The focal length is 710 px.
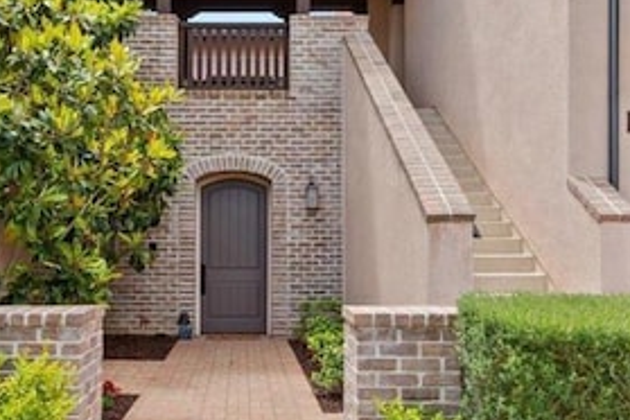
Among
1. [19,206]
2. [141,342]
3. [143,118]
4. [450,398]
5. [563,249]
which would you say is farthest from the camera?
[141,342]

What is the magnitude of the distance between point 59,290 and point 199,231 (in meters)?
4.99

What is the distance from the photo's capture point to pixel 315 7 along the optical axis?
48.4ft

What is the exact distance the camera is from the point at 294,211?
10031mm

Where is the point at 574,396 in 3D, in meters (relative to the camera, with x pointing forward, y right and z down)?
(3.28, 1.15, 0.84)

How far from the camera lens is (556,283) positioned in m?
6.88

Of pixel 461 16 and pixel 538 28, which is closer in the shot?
pixel 538 28

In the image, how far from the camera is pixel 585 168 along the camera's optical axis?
22.4 ft

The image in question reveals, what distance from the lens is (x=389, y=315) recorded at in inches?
156

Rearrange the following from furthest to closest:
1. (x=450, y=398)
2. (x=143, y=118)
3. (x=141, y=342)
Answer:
(x=141, y=342), (x=143, y=118), (x=450, y=398)

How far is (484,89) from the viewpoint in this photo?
885 centimetres

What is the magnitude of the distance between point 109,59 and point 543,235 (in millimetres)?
4439

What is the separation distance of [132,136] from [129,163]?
1.43 ft

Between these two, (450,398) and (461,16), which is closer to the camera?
(450,398)

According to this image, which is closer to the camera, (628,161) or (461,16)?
(628,161)

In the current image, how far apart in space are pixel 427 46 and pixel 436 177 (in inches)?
206

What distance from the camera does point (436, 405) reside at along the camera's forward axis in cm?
392

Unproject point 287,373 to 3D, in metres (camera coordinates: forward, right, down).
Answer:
(7.41, -0.31, 1.74)

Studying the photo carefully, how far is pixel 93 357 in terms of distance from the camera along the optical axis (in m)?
4.44

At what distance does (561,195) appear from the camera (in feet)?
22.6

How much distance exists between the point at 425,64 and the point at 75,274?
761 cm

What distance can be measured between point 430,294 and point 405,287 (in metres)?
0.67

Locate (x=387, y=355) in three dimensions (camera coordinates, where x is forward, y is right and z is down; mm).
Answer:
(3922, 384, 808)
